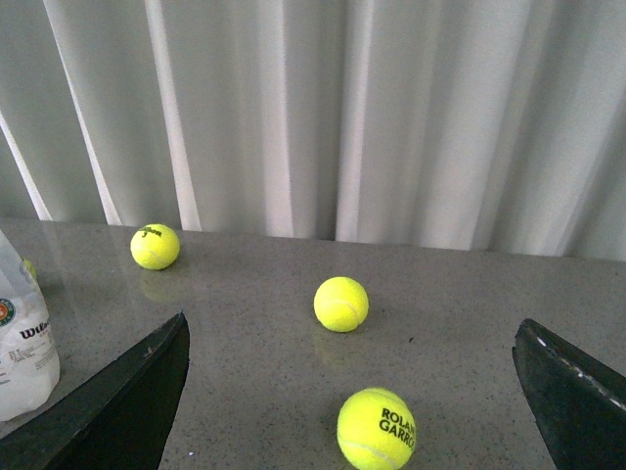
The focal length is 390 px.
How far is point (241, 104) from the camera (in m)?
0.593
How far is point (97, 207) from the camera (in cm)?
70.9
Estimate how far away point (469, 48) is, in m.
0.513
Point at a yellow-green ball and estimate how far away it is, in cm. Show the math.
Position in the image: (339, 303)
Endpoints: (314, 304), (368, 304)
Size in pixels = 368 - 314 = 54 px
Actual size ≈ 6.5 cm
Distance from the camera = focal length · actual size / size in pixels = 390 · 6.5 / 54 = 46.9 cm
